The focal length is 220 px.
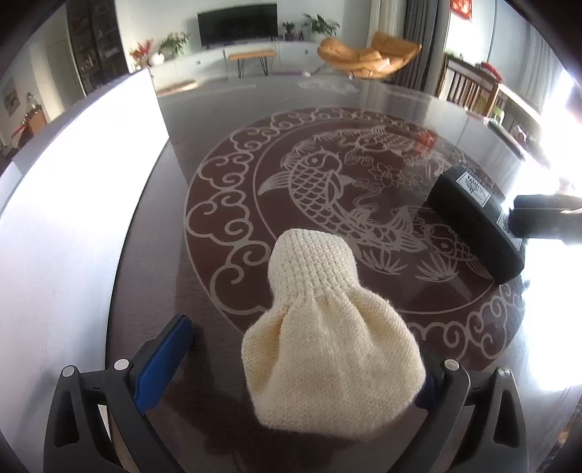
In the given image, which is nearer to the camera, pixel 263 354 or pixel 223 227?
pixel 263 354

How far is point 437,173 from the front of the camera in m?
0.188

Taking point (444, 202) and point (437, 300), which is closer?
point (437, 300)

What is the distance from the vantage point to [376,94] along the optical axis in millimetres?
317

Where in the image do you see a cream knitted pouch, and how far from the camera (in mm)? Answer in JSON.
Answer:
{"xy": [327, 349], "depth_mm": 68}

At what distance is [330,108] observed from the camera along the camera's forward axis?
0.258 metres

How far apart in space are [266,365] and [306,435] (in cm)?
5.4

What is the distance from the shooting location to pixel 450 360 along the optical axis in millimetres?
71

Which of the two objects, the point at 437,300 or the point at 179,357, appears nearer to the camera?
the point at 179,357

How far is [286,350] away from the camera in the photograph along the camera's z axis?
0.071 metres

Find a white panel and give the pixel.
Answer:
(73, 218)

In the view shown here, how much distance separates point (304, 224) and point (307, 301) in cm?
7.8

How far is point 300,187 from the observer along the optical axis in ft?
0.554

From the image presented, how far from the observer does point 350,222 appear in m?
0.150

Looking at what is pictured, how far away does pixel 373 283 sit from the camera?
12.6cm

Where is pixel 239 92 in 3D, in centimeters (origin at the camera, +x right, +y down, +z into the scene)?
(-7.9, -27.2, 30.7)

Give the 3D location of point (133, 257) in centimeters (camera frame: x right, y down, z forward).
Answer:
(-11.3, 0.4, 13.8)

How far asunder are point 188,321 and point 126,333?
0.052m

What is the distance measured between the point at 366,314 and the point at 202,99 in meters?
0.403

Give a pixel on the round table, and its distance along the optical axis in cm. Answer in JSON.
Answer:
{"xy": [327, 164], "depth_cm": 18.5}
